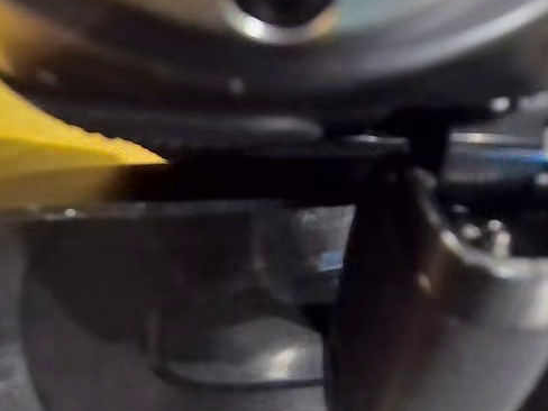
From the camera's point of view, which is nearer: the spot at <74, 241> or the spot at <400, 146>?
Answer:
the spot at <400, 146>
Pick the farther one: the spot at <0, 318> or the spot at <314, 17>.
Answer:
the spot at <0, 318>
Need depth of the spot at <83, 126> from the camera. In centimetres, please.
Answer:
4.5 centimeters
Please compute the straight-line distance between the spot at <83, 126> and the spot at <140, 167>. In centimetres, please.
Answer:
2.0 centimeters
